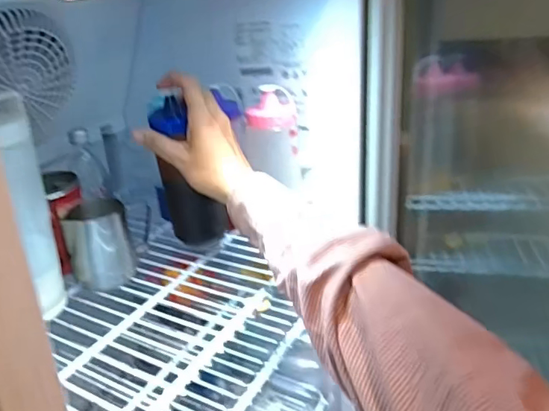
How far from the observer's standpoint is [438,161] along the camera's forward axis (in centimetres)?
77.7

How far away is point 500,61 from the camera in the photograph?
0.769 m

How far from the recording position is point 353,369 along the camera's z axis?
36.6 cm

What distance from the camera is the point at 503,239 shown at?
2.873ft

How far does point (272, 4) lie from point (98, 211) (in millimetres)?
330

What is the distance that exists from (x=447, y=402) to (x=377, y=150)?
371 millimetres

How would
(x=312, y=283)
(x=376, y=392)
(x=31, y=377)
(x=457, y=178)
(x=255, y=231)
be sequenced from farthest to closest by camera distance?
(x=457, y=178) > (x=255, y=231) > (x=312, y=283) > (x=376, y=392) > (x=31, y=377)

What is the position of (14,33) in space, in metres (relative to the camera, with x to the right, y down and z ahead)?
(-0.280, -0.186, 0.510)

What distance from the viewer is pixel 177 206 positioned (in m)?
0.618

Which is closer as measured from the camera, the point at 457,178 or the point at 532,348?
the point at 457,178

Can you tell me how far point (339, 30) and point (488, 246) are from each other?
0.463 meters

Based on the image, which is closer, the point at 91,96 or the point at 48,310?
the point at 48,310

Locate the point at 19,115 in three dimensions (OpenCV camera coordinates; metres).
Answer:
(-0.255, -0.091, 0.479)

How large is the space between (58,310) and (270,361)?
256 mm

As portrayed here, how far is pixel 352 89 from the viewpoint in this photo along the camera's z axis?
0.619 m

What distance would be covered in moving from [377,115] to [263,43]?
6.80 inches

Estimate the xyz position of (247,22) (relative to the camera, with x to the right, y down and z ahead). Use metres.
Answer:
(-0.035, -0.236, 0.641)

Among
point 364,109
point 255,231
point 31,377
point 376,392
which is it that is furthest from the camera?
point 364,109

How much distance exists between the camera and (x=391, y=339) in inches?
13.41

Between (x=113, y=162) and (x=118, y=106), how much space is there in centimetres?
10.9

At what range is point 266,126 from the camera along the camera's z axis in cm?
60.5

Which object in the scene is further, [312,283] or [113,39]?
[113,39]

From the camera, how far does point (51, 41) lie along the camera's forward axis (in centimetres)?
55.9
